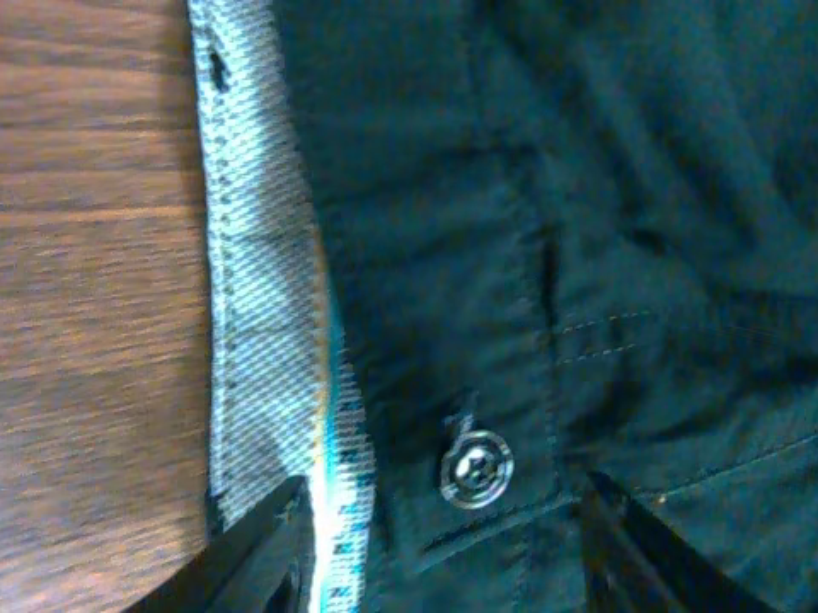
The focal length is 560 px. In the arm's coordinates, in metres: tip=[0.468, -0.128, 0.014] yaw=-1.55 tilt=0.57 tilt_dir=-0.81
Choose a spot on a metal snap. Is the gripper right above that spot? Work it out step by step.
Metal snap: pixel (476, 469)
Where the gripper would land: (420, 477)
Offset right in the image ≈ 0.011 m
Offset up in the image ≈ 0.001 m
Image right, in the arm's axes = (cos(yaw), sin(yaw)) = (cos(-1.55), sin(-1.55)) = (0.021, -1.000)
Image up, in the arm's axes = (-sin(yaw), cos(yaw)) = (1.000, 0.021)
Move = offset right × image right + offset up × image up = 0.011 × (0.021, -1.000) + 0.001 × (1.000, 0.021) = (0.001, -0.011) m
New position = tip + move = (0.468, -0.128) + (0.001, -0.011) = (0.469, -0.139) m
Length of the move = √(0.001² + (-0.011)²) = 0.011 m
Lined up (within 0.02 m)? 0.011 < 0.02, so yes
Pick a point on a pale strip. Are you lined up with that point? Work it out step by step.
Pale strip: pixel (253, 307)
Where the gripper would land: (420, 477)
Offset right in the image ≈ -0.030 m
Offset up in the image ≈ 0.034 m
Image right, in the arm's axes = (cos(yaw), sin(yaw)) = (cos(-1.55), sin(-1.55)) = (0.021, -1.000)
Image up, in the arm's axes = (-sin(yaw), cos(yaw)) = (1.000, 0.021)
Move = offset right × image right + offset up × image up = -0.030 × (0.021, -1.000) + 0.034 × (1.000, 0.021) = (0.033, 0.031) m
New position = tip + move = (0.468, -0.128) + (0.033, 0.031) = (0.501, -0.097) m
Length of the move = √(0.033² + 0.031²) = 0.045 m
Lined up (within 0.02 m)? 0.045 ≥ 0.02, so no
